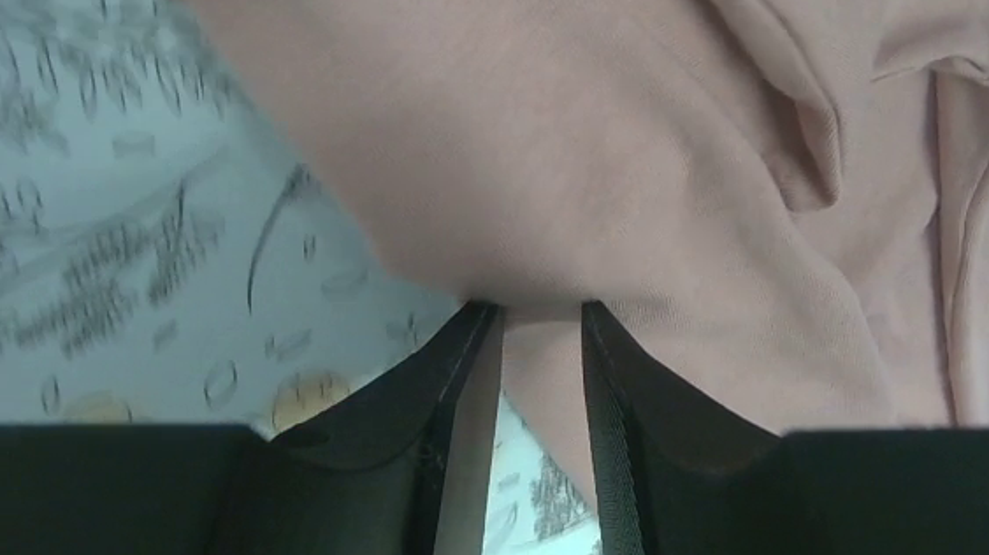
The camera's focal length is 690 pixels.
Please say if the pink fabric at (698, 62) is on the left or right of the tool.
Right
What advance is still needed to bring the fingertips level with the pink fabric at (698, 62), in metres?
0.041 metres
